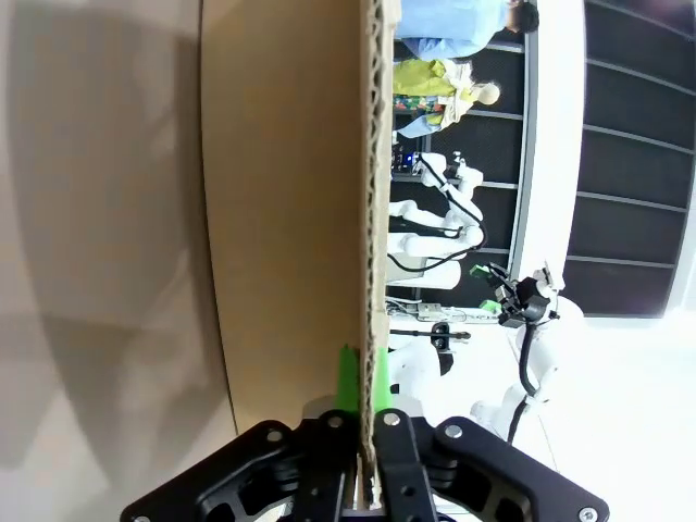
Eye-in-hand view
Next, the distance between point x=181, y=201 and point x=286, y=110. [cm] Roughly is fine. 7 cm.
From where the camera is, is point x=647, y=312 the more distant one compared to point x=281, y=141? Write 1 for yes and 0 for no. 1
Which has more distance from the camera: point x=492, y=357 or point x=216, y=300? Point x=492, y=357.
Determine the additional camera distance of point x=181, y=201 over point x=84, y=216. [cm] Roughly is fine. 7 cm.
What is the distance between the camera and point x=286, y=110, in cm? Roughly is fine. 18 cm.
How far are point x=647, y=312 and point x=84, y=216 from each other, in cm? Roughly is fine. 665 cm.
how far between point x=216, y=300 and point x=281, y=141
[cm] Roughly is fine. 10 cm.
